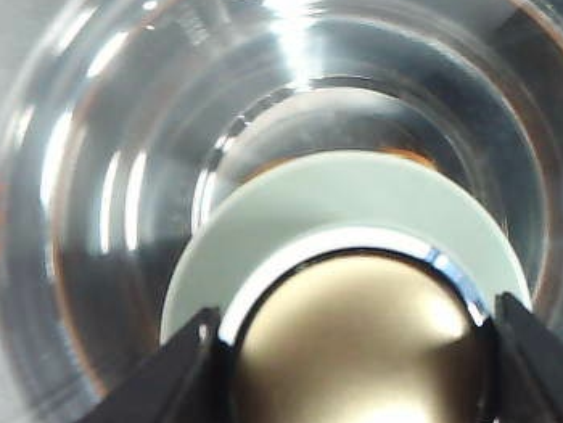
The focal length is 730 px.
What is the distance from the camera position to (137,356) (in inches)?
12.13

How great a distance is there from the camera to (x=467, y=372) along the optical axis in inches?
4.37

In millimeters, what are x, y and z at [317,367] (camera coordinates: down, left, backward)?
(23, -6, -112)

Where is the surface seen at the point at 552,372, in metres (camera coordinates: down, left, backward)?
(0.022, -0.037, -0.098)

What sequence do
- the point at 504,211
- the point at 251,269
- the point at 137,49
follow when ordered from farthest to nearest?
the point at 504,211 > the point at 137,49 > the point at 251,269

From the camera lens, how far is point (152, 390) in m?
0.10

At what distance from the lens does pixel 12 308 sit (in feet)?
0.84

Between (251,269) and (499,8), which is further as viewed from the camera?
(499,8)

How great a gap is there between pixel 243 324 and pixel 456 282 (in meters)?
0.03

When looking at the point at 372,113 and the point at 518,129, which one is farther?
the point at 372,113

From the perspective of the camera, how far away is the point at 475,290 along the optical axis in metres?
0.12

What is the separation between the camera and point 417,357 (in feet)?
0.36

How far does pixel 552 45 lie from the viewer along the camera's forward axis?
0.800 feet

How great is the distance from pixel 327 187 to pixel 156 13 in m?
0.12

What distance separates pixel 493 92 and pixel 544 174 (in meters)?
0.04

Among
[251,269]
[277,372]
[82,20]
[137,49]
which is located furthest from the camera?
[137,49]

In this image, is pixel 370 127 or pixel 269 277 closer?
pixel 269 277

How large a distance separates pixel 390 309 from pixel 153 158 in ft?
0.71

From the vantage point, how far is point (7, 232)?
10.00 inches

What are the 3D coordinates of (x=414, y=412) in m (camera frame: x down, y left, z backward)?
(0.030, -0.020, -0.111)

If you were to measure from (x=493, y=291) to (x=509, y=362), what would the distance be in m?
0.04

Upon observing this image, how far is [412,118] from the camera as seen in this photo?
0.34 meters
